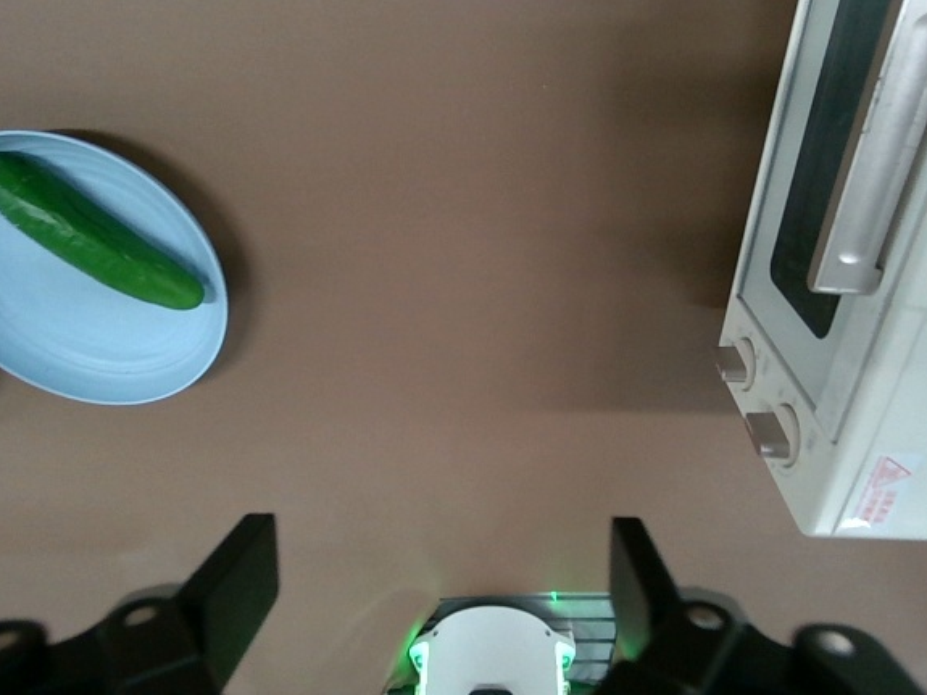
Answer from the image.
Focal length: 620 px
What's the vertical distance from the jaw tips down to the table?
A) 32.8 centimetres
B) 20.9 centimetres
A)
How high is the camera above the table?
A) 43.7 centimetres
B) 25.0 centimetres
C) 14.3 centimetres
A)
